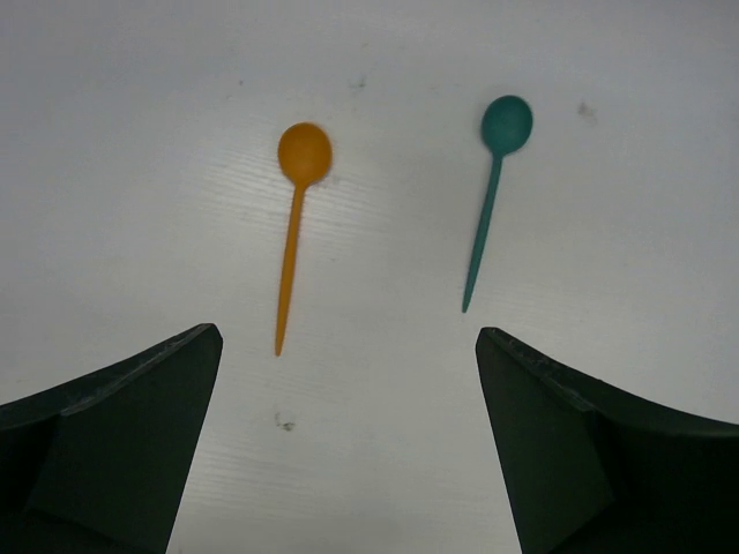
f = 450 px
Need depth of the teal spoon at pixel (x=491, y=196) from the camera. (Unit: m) 0.361 meters.
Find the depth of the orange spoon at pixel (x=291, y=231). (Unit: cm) 34.4 centimeters.
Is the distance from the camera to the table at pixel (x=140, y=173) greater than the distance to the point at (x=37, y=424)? Yep.
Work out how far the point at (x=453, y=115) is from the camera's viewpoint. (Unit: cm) 36.8 centimeters.
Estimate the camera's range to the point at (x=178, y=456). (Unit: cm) 11.9 centimeters.
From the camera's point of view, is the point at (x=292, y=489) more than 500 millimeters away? Nope.
